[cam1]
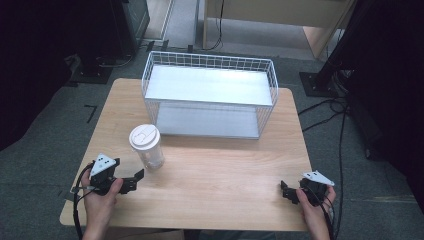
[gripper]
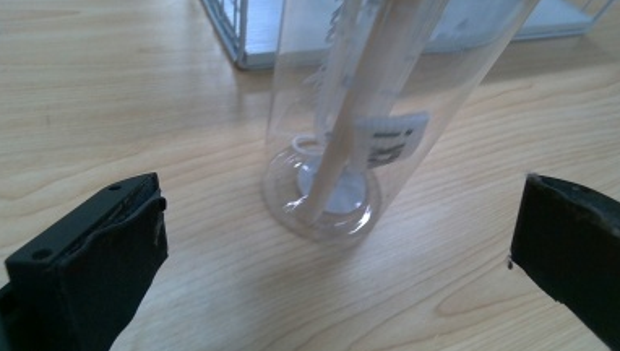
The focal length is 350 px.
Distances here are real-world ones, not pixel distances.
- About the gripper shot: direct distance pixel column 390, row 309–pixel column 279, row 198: 0.079 meters
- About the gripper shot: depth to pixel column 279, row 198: 0.193 meters
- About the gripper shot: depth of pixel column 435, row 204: 0.213 meters
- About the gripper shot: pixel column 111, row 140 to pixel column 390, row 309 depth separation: 0.027 meters
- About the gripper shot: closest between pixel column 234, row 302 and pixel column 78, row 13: Pixel column 234, row 302
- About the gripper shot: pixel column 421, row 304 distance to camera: 0.174 meters
